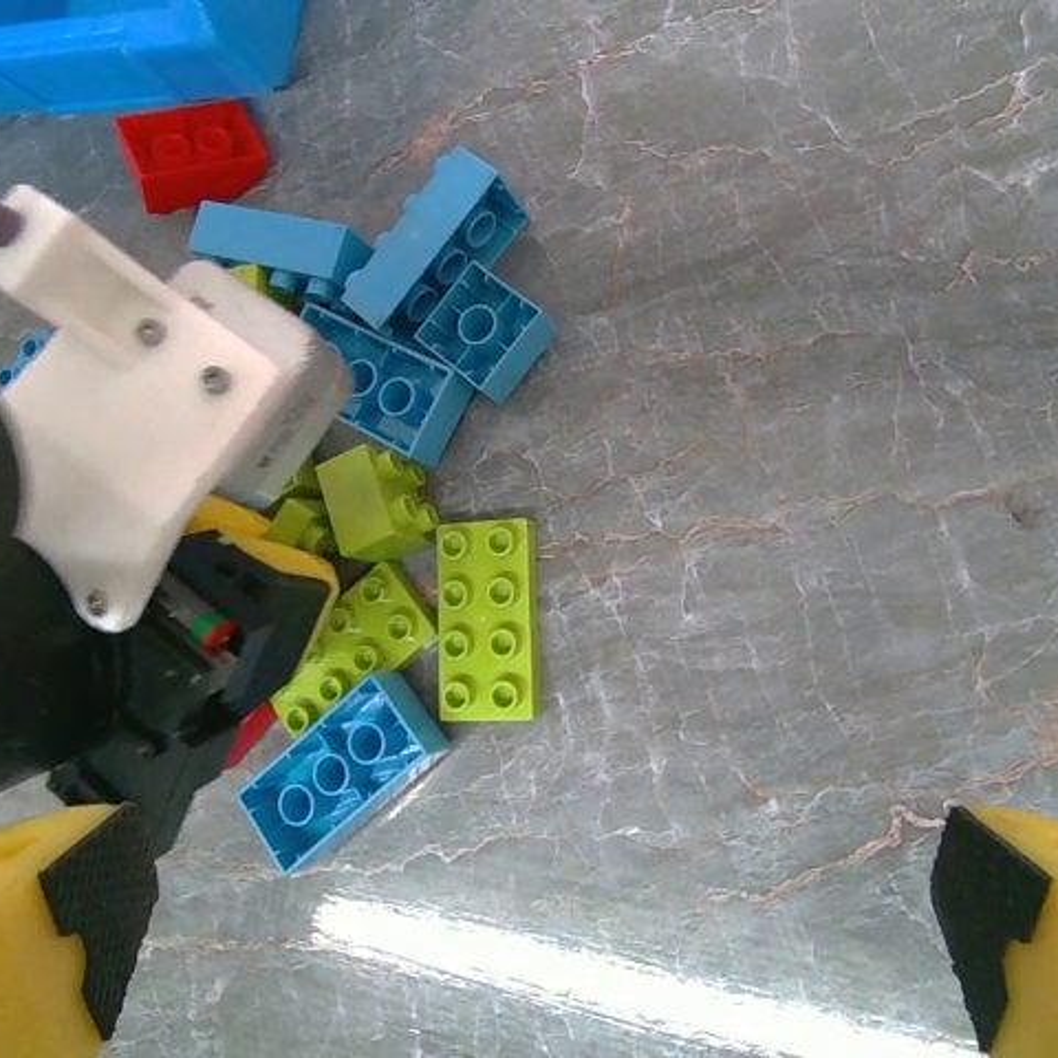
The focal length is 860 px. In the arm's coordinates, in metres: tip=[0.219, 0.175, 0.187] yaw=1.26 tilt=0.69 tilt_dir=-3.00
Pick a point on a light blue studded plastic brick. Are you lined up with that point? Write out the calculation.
Light blue studded plastic brick: at (408, 397)
Going straight down, the gripper lands at: (740, 727)
Gap right in the image ≈ -0.104 m
Gap up in the image ≈ 0.107 m
Image right, in the arm's axes = (cos(yaw), sin(yaw)) = (cos(1.26), sin(1.26)) = (0.306, 0.952)
Image up, in the arm's axes = (-sin(yaw), cos(yaw)) = (-0.952, 0.306)
Move = gap right × image right + gap up × image up = -0.104 × (0.306, 0.952) + 0.107 × (-0.952, 0.306) = (-0.134, -0.066) m
Goal = tip + move = (0.219, 0.175) + (-0.134, -0.066) = (0.085, 0.109) m
Distance to move = √((-0.134)² + (-0.066)²) = 0.149 m
Lined up (within 0.02 m)? 0.149 ≥ 0.02, so no
